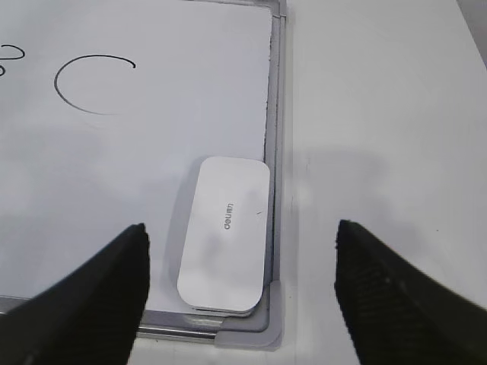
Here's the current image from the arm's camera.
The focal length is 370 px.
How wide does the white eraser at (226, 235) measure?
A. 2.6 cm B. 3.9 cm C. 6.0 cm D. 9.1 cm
C. 6.0 cm
